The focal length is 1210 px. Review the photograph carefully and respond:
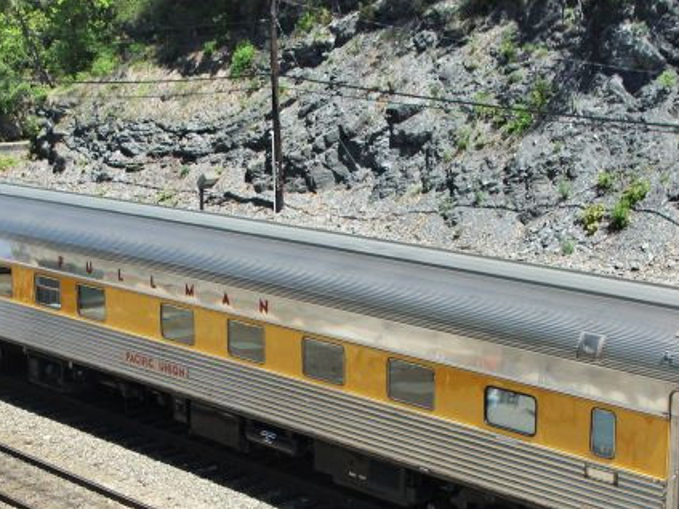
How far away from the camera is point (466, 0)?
36401mm

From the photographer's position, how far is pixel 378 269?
14679 mm

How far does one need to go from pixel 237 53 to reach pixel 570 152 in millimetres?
13938

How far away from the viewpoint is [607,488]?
41.2 feet

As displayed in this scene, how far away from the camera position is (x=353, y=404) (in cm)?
1468

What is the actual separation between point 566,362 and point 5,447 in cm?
906

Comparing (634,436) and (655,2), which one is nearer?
(634,436)

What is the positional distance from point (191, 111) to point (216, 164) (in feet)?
11.0

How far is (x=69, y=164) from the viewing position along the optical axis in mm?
42173

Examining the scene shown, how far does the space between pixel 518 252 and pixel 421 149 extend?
5600 millimetres

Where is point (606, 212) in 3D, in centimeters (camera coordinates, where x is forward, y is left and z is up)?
(2907, -609, 98)

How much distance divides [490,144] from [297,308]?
18289 millimetres

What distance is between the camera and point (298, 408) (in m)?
15.3

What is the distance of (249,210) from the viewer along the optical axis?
34.9m

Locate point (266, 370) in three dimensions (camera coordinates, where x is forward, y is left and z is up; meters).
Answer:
(15.64, 0.95, -1.50)

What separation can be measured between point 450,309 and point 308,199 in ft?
69.6

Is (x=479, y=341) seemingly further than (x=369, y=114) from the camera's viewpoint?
No

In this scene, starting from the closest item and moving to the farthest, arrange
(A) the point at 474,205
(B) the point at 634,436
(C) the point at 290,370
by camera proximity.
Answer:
(B) the point at 634,436, (C) the point at 290,370, (A) the point at 474,205

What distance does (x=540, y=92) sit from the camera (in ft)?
107

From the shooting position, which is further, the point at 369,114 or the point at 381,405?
the point at 369,114

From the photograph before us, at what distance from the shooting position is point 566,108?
3209 centimetres

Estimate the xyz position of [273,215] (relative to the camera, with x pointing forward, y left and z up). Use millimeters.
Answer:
(34078, 1884, 1107)

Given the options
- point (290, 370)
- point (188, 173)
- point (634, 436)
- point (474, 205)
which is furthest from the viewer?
point (188, 173)
